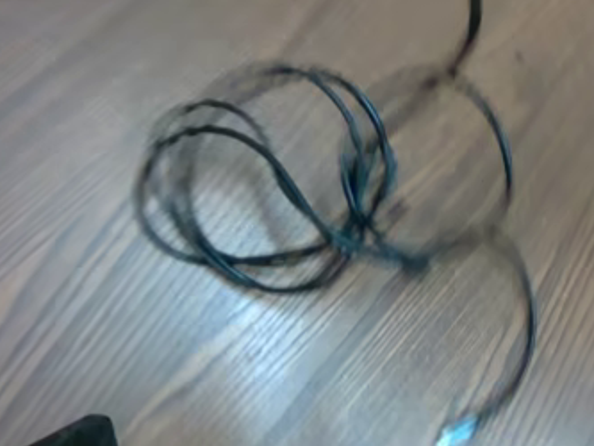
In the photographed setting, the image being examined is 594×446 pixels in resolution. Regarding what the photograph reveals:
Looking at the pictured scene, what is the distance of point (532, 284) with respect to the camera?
443 millimetres

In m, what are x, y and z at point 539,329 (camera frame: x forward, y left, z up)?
(0.434, -0.192, -0.084)

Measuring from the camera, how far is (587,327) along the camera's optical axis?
43.8 centimetres

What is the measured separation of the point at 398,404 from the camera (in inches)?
16.07

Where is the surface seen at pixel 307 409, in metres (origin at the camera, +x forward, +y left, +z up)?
(0.401, -0.008, -0.129)

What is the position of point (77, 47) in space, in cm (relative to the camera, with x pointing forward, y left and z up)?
(45.5, 15.4, 12.6)

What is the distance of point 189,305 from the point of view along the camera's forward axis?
41.3cm

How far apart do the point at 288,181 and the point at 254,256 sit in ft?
0.203

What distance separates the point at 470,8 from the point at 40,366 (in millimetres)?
438

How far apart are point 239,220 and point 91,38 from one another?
0.563 feet

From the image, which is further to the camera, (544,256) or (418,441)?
(544,256)

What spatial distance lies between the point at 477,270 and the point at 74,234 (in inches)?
11.43

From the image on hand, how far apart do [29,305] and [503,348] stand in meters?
0.332

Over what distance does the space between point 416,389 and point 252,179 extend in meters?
0.196

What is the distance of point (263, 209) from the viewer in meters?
0.437

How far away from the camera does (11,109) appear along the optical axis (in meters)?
0.437

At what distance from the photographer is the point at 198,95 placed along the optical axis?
1.493ft

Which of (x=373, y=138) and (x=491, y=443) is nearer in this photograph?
(x=491, y=443)

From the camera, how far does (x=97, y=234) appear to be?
0.420 m

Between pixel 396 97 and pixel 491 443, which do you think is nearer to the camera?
pixel 491 443

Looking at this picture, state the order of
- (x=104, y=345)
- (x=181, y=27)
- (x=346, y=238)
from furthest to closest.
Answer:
(x=181, y=27)
(x=346, y=238)
(x=104, y=345)

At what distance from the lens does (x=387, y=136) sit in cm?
46.4

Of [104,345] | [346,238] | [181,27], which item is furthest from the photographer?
[181,27]
